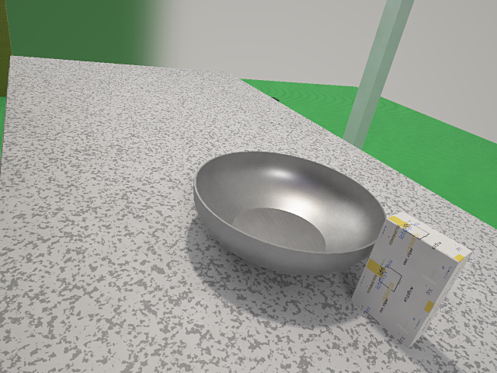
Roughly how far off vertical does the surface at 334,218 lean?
Approx. 56°

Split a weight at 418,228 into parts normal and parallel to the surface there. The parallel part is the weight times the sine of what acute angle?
Approx. 0°

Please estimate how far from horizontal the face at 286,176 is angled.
Approx. 58°

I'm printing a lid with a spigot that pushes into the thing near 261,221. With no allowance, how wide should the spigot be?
Approx. 22 cm

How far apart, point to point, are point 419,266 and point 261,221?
Approx. 20 cm

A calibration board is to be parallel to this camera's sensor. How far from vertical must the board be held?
Approx. 28°

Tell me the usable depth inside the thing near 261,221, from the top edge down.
Approx. 6 cm

